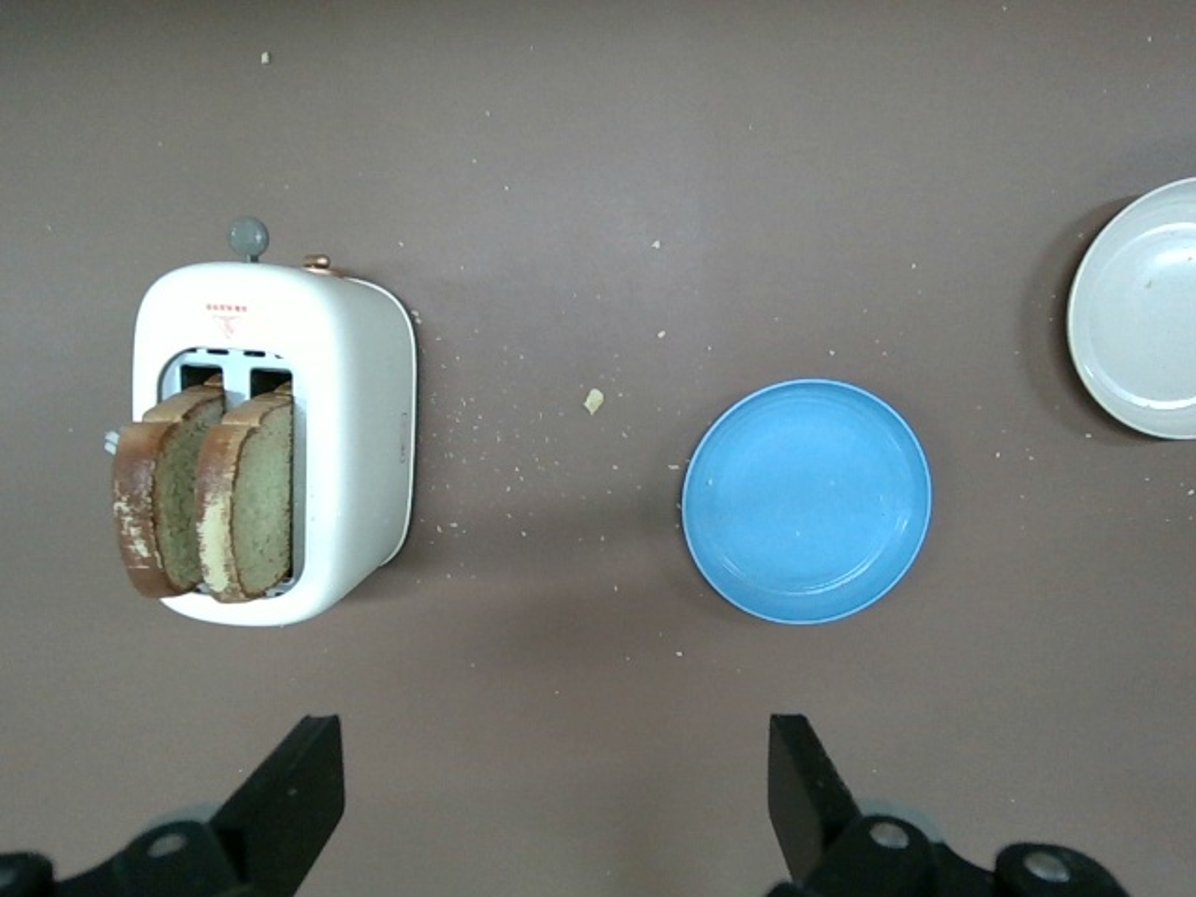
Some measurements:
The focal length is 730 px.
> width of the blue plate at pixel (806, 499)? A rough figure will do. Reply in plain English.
The blue plate at pixel (806, 499) measures 201 mm across.
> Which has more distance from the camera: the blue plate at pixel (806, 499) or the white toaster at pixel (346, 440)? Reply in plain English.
Between the white toaster at pixel (346, 440) and the blue plate at pixel (806, 499), the one lying at greater depth is the blue plate.
